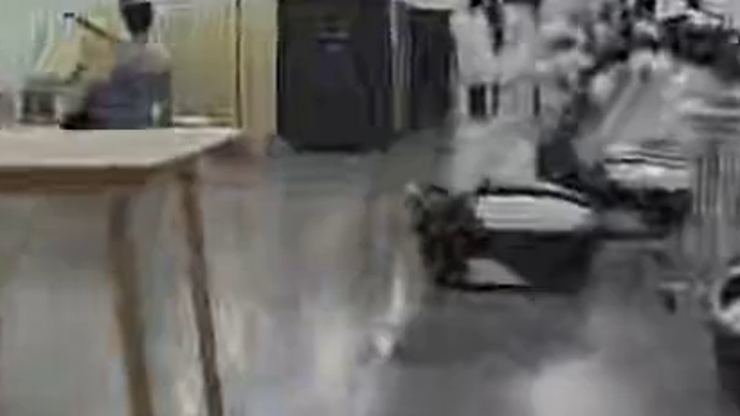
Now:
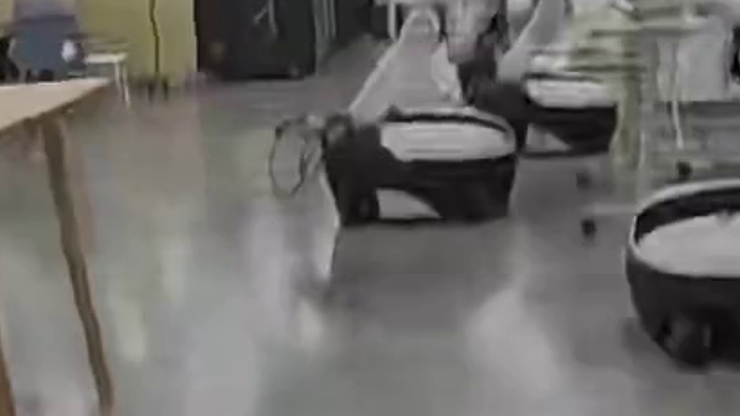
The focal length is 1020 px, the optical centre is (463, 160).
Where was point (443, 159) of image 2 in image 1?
[533, 231]
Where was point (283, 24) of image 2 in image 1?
[364, 97]
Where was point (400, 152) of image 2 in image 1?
[492, 222]
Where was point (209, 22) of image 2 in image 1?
[290, 92]
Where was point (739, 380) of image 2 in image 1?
out of view
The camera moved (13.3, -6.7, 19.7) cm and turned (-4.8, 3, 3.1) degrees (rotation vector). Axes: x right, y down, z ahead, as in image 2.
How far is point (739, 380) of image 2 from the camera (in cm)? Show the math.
Match in image 1: out of view, so can't triangulate
Depth ≈ 224.3 cm
